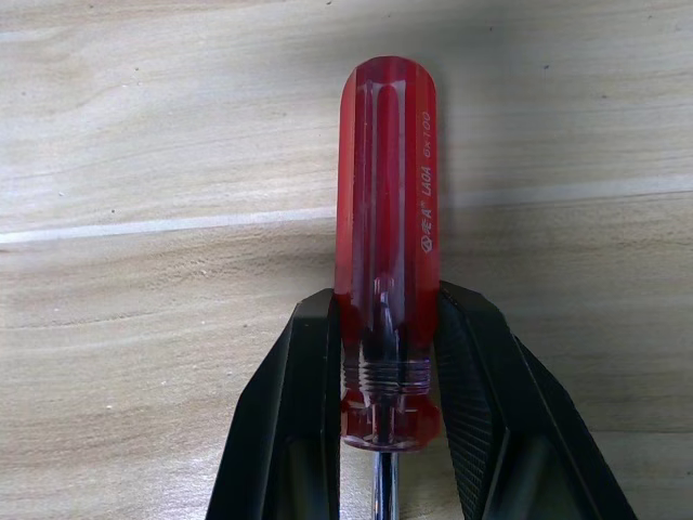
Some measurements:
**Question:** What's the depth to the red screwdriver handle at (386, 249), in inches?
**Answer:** The red screwdriver handle at (386, 249) sits about 3.6 inches away.

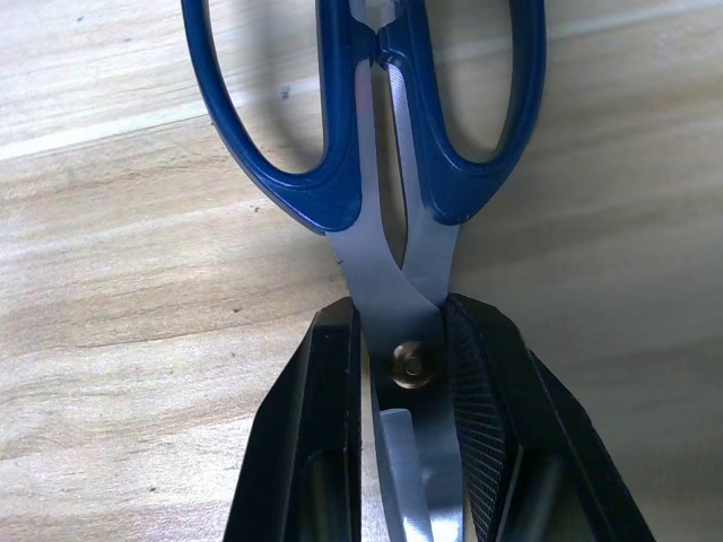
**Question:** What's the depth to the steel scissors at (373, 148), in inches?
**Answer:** The steel scissors at (373, 148) sits about 3.8 inches away.

